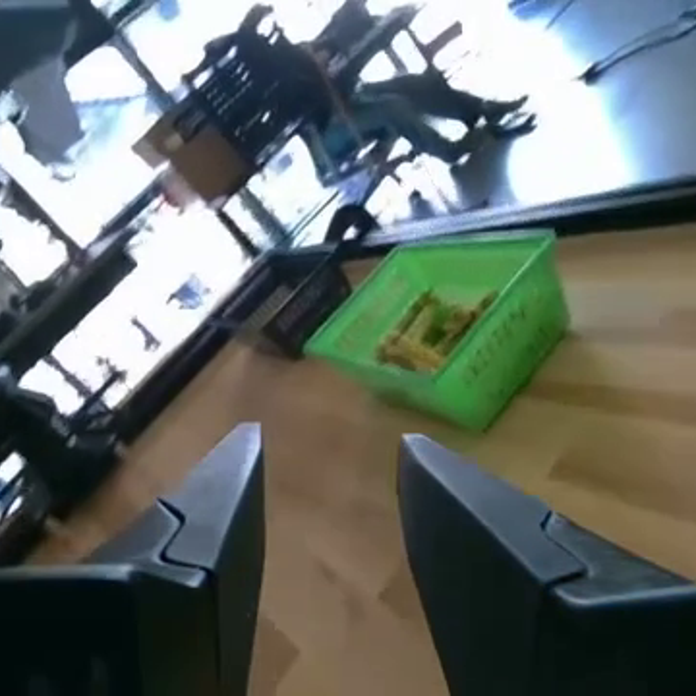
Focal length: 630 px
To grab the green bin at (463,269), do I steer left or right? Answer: Right, that's it.
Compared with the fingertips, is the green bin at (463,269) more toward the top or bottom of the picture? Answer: The green bin at (463,269) is closer to the top edge than the fingertips.
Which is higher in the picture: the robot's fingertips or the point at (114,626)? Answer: In the picture, the robot's fingertips appear higher than the point at (114,626).
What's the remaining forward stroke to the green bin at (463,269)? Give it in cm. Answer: 31.4 cm forward.
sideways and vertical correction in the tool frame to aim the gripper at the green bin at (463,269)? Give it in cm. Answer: It's 10.5 cm right and 4.1 cm down in the gripper's frame.
